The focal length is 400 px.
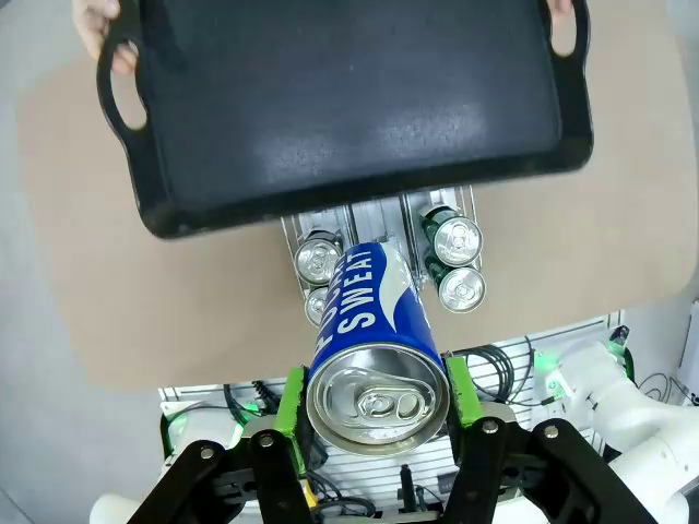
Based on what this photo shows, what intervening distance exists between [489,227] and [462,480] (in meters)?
0.493

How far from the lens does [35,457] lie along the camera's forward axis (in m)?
1.971

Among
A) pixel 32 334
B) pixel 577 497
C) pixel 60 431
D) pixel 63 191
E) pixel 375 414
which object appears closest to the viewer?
pixel 577 497

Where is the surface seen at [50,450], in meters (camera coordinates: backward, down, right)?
(-1.915, 1.245, -2.014)

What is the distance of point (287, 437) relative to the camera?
10.8 cm

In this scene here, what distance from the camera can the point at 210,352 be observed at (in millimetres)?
603

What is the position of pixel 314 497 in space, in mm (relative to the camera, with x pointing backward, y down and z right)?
(-807, 535, -80)

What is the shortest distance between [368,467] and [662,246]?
762 millimetres

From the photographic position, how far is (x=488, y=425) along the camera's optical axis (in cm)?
10.0

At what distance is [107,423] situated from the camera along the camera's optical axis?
5.851ft

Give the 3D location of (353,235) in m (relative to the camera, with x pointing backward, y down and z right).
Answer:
(-0.533, -0.042, 0.006)

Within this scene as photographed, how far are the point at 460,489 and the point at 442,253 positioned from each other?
333 mm

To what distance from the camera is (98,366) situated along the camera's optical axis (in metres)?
0.628

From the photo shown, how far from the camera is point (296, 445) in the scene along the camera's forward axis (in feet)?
0.361

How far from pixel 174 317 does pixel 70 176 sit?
0.981 feet

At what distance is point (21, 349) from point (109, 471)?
35.93 inches

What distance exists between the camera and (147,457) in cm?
183.3

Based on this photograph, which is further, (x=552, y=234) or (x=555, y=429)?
(x=552, y=234)

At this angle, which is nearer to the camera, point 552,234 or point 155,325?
point 552,234

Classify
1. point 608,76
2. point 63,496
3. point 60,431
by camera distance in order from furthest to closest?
point 63,496, point 60,431, point 608,76

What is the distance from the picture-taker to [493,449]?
0.089 metres

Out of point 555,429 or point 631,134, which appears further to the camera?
point 631,134

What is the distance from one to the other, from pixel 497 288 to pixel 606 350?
0.381 metres
